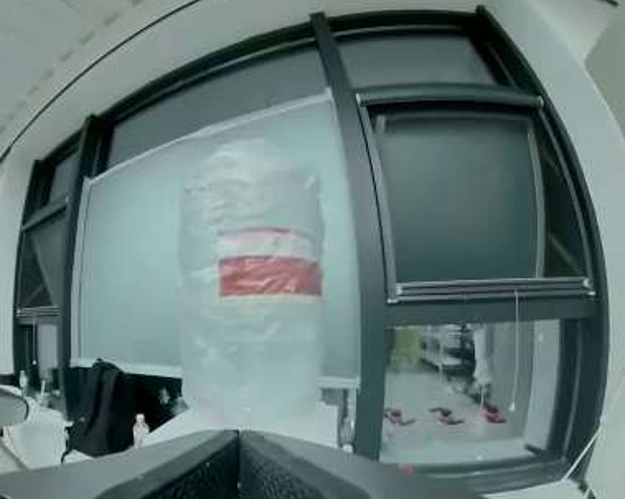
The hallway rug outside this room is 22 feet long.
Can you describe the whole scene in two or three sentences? A big, plastic-wrapped object stands on a white surface in front of dark-framed windows and a pale panel. A black bag and some bottles are nearby. Through the lower right window, a bright room with shelving and red items can be seen.
I'd like the distance from the camera to the bottle seen at (251, 275). In cm, please. A rough figure will do. Write numbers in words. Thirty-four centimetres
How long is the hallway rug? 22 feet
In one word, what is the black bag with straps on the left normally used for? Carrying
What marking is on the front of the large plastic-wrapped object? A white and red band
